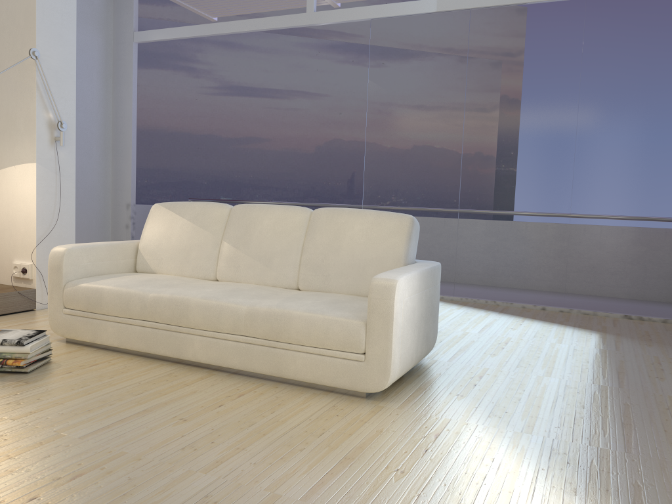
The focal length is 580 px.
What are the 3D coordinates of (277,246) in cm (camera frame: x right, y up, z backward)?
(-35, 3, -345)

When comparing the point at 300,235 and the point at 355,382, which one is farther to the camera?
the point at 300,235

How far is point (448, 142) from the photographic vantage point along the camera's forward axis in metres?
5.58

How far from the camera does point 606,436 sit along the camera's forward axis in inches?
91.0

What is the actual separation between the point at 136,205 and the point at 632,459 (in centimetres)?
647

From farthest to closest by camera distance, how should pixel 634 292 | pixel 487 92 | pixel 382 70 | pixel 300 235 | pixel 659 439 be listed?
pixel 382 70, pixel 487 92, pixel 634 292, pixel 300 235, pixel 659 439

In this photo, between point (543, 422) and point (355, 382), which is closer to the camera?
point (543, 422)

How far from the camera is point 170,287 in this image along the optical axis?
10.6 ft

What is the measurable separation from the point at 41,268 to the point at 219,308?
2.14m

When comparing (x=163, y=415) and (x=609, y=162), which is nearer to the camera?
(x=163, y=415)

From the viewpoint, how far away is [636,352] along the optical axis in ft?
12.4

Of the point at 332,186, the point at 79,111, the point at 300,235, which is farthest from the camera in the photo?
the point at 332,186

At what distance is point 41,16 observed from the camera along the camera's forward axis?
419 centimetres

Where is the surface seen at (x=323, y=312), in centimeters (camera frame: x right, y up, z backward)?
(-6, -28, -272)

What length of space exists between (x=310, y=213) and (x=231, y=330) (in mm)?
928

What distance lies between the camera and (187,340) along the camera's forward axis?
303 centimetres

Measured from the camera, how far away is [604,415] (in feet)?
8.38

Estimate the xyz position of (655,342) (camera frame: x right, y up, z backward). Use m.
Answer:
(2.26, -0.64, -4.11)

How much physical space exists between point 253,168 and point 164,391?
28.3 feet

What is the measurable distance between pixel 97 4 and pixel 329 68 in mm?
5039

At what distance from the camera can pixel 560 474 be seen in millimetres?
1961

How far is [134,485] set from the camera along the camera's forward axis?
69.4 inches

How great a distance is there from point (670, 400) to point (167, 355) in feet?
8.29
